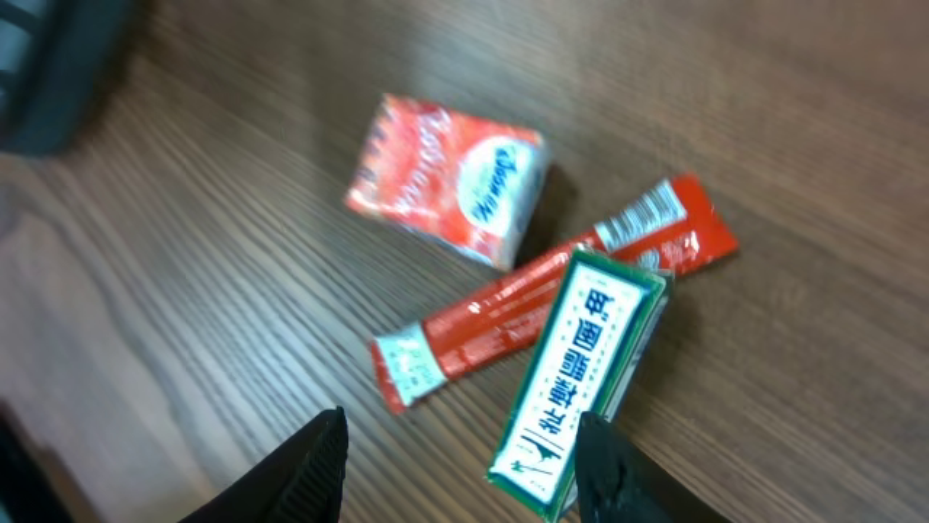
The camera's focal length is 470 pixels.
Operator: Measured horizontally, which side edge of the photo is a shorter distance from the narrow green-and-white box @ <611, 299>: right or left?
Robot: right
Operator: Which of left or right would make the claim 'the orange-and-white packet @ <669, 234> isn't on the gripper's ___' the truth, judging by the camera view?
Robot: left
